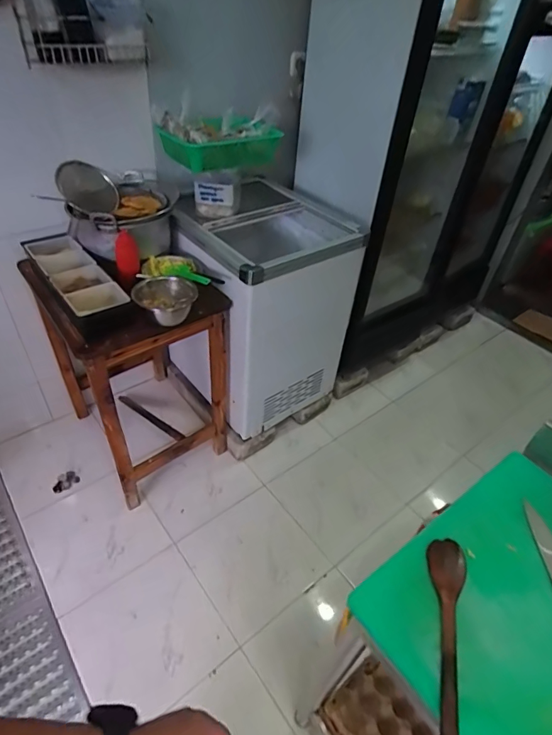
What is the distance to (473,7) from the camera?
1.454 meters

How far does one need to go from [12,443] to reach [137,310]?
96.0cm

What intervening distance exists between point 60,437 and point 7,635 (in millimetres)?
700

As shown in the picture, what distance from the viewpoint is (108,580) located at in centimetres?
135.0

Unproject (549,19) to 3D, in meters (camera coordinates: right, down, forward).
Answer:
(0.922, -1.177, 1.440)

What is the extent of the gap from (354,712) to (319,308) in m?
1.078

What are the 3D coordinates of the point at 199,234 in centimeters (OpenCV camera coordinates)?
(-24.8, -43.1, 138.4)

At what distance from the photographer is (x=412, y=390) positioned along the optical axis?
202.9cm

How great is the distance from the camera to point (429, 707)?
53.5 cm

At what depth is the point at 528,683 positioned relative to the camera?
1.852ft

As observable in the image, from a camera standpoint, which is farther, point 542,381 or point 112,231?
point 542,381

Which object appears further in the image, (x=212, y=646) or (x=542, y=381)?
(x=542, y=381)

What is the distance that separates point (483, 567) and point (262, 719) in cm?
82.6

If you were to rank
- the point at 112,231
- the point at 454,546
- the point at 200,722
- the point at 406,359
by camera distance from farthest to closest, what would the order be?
1. the point at 406,359
2. the point at 112,231
3. the point at 454,546
4. the point at 200,722

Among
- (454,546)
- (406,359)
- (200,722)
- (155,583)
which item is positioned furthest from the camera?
(406,359)

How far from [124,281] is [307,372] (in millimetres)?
735

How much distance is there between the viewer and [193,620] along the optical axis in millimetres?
1284

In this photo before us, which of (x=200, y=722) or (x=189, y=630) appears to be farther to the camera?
(x=189, y=630)

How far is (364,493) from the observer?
5.346 ft

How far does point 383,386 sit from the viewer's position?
2.033 m

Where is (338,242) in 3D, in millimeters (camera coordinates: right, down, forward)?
(191, -383, 1302)

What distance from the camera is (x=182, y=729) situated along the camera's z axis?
17.51 inches

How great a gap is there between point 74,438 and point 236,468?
67.3cm
